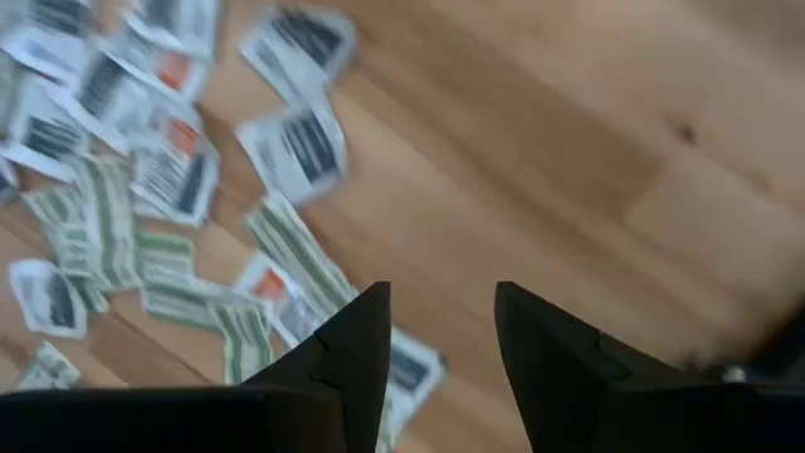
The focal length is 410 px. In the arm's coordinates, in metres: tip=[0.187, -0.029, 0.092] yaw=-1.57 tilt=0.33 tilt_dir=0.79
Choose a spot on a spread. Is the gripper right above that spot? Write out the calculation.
Spread: pixel (308, 146)
Where the gripper would land: (480, 240)
Gap right in the picture ≈ -0.091 m
Gap up in the picture ≈ 0.047 m
Picture right, in the arm's axes = (cos(yaw), sin(yaw)) = (cos(-1.57), sin(-1.57)) = (0.001, -1.000)
Picture up, in the arm's axes = (-sin(yaw), cos(yaw)) = (1.000, 0.001)
Move = gap right × picture right + gap up × picture up = -0.091 × (0.001, -1.000) + 0.047 × (1.000, 0.001) = (0.047, 0.091) m
Target = tip + move = (0.187, -0.029) + (0.047, 0.091) = (0.234, 0.062) m
Distance to move = √(0.047² + 0.091²) = 0.102 m
Lined up (within 0.02 m)? 0.102 ≥ 0.02, so no
